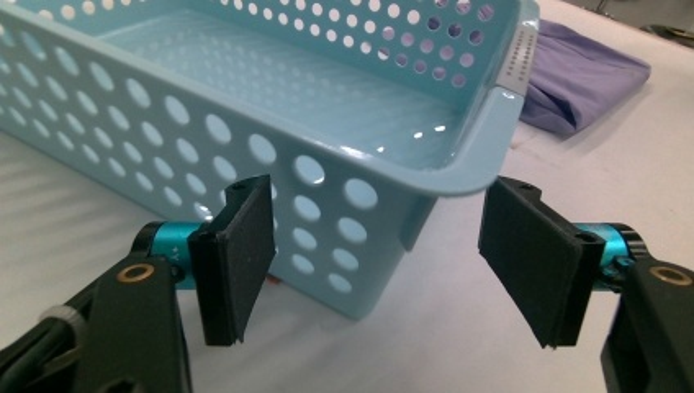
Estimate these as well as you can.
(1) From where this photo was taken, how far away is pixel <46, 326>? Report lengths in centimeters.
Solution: 6
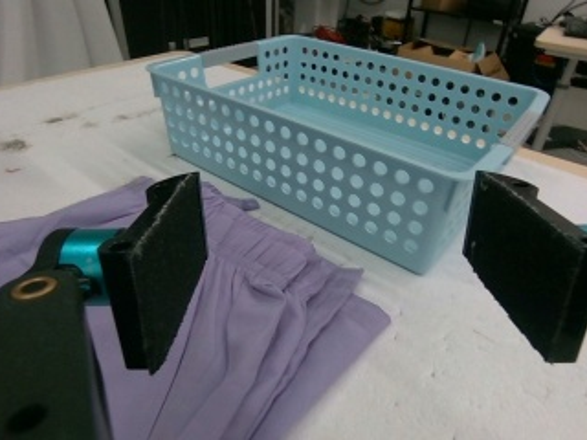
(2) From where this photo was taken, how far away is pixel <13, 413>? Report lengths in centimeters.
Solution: 5
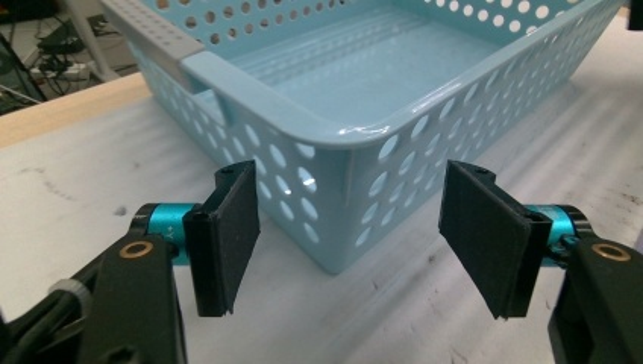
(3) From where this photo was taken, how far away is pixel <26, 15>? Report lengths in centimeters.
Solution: 184
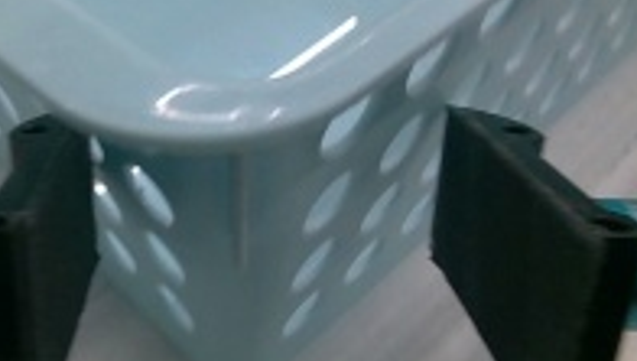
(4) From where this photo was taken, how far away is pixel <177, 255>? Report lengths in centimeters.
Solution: 10
